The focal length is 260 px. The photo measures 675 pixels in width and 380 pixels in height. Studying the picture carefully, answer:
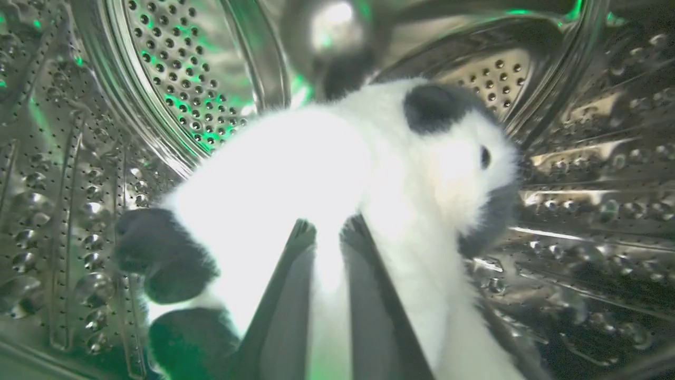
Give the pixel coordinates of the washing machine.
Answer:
(174, 79)

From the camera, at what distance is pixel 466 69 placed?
29.9 cm

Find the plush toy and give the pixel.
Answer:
[316, 159]

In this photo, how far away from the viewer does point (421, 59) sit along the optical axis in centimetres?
29.9

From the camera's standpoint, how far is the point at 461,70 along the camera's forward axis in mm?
301
